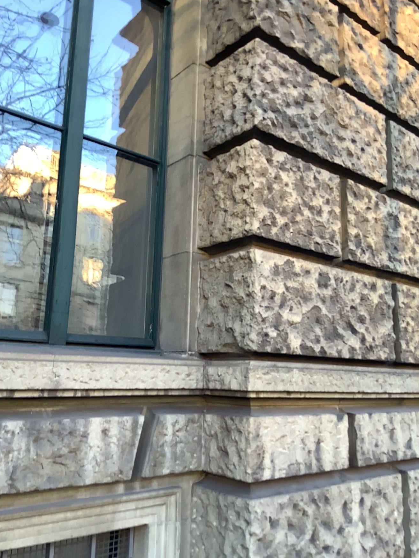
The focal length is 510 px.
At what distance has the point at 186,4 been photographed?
9.06ft

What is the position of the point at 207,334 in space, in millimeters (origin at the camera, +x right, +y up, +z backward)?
(-8, -255, -2310)

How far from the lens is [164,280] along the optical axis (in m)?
2.55

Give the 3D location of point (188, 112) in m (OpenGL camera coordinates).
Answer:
(-0.11, 0.86, -2.61)

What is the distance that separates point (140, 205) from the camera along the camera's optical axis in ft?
11.2

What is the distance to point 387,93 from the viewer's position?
3135mm

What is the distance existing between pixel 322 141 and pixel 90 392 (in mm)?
1690

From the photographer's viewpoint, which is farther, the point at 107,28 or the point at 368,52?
the point at 107,28

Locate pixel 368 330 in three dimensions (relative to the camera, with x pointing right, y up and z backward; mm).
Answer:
(824, -266, -2621)

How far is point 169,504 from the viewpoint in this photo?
85.0 inches

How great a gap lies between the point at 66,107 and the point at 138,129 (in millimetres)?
1447

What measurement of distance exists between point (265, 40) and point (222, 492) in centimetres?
208

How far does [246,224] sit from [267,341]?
1.73ft

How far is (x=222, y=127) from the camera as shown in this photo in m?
2.46

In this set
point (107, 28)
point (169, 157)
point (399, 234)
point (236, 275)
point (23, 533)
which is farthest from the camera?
point (107, 28)

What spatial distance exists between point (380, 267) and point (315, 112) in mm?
920

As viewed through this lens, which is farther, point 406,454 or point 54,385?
point 406,454

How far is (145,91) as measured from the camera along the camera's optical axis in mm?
3627

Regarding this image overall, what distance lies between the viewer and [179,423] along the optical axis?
7.00ft

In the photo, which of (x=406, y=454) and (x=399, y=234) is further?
(x=399, y=234)

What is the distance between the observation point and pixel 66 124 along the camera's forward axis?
7.75ft

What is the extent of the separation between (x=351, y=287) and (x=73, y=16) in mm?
1948

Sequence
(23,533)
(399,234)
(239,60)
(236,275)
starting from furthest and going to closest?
(399,234), (239,60), (236,275), (23,533)
